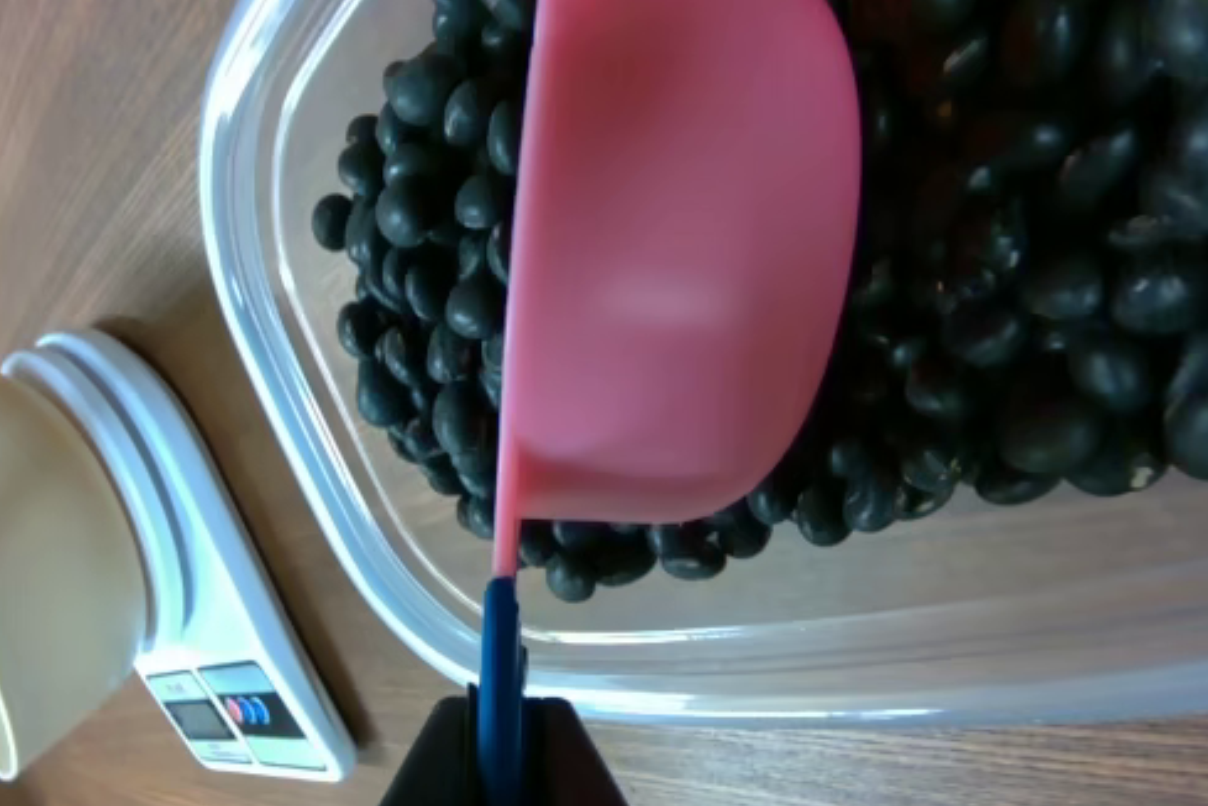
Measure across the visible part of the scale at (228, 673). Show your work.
Actual span ≈ 21.2 cm
Opposite edges: (59, 335), (279, 776)
Span in the image = sqrt((279 - 59)^2 + (776 - 335)^2) = 493 px
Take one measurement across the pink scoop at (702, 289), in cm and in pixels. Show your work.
Actual span ≈ 3.7 cm
Opposite edges: (512, 275), (840, 300)
Span in the image = sqrt((840 - 512)^2 + (300 - 275)^2) = 329 px
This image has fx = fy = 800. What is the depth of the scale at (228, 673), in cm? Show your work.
Distance = focal length * actual span / span in the image = 800 * 21.2 / 493 = 34.4 cm
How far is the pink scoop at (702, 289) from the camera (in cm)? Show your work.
Distance = focal length * actual span / span in the image = 800 * 3.7 / 329 = 9.0 cm
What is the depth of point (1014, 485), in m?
0.094
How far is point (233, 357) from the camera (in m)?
0.291
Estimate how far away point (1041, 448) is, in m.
0.087
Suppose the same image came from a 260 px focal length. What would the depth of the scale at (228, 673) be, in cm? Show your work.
Distance = focal length * actual span / span in the image = 260 * 21.2 / 493 = 11.2 cm
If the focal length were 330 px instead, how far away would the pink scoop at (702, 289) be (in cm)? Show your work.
Distance = focal length * actual span / span in the image = 330 * 3.7 / 329 = 3.7 cm
